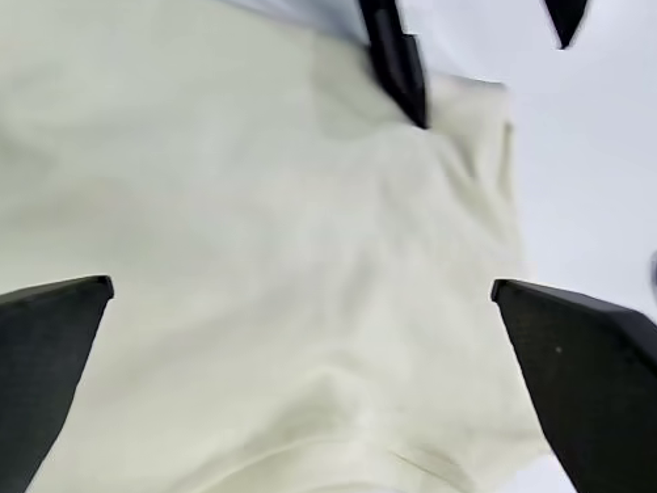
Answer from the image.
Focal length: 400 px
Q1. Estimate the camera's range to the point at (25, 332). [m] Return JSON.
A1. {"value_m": 0.066}

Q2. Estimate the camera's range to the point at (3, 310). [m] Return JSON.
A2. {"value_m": 0.062}

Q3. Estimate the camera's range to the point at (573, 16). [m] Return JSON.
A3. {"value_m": 0.246}

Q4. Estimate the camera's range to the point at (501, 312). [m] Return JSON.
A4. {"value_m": 0.100}

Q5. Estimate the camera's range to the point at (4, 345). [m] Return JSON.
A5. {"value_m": 0.061}

